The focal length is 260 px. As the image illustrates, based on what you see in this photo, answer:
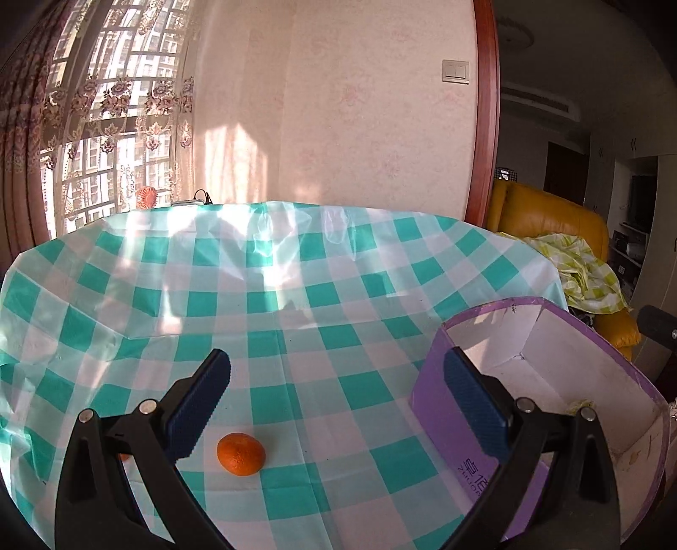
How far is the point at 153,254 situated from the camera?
16.86 inches

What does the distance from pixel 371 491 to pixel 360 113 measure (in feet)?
3.264

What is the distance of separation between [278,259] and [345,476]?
41.3 centimetres

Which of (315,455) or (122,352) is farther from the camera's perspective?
(122,352)

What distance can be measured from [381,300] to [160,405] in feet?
1.487

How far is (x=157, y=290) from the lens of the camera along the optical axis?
0.407m

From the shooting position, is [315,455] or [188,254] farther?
[188,254]

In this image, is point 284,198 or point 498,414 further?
point 284,198

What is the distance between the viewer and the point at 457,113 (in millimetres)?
626

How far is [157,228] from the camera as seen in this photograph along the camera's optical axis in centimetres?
43.9

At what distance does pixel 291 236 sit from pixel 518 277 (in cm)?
44.3

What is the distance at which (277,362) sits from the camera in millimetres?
338

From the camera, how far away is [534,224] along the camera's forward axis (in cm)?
105.2

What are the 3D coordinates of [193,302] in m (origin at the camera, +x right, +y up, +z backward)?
(-0.262, -0.045, -0.423)

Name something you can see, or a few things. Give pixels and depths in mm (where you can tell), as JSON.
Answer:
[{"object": "green-checked tablecloth", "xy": [296, 296], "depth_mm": 486}, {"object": "orange tangerine", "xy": [240, 454], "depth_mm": 177}, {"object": "small charger", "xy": [186, 203]}, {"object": "purple-rimmed white box", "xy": [562, 380]}]

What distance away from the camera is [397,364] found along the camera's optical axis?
35.2cm

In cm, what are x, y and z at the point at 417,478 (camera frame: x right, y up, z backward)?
(8.0, -19.9, -19.4)

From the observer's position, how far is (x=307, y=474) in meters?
0.197
